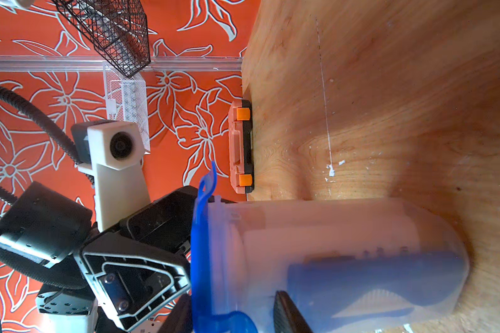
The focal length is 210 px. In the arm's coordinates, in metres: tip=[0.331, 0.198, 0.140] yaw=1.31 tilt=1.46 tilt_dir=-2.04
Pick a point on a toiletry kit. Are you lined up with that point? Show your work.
Toiletry kit: at (363, 284)
Where the gripper would land if it went straight down: (334, 296)
Error right in the picture ≈ -0.003 m
Error up in the picture ≈ 0.002 m
Picture right, in the arm's axes = (cos(yaw), sin(yaw)) = (cos(1.31), sin(1.31)) = (0.258, 0.966)
Picture up, in the arm's axes = (-sin(yaw), cos(yaw)) = (-0.966, 0.258)
Move = error right · picture right + error up · picture up = -0.003 · (0.258, 0.966) + 0.002 · (-0.966, 0.258) = (-0.003, -0.002) m
Target = tip + move = (0.331, 0.198) + (-0.003, -0.002) = (0.328, 0.196) m
Distance to move = √((-0.003)² + (-0.002)²) = 0.004 m
Lined up (within 0.02 m)? 0.004 < 0.02, so yes
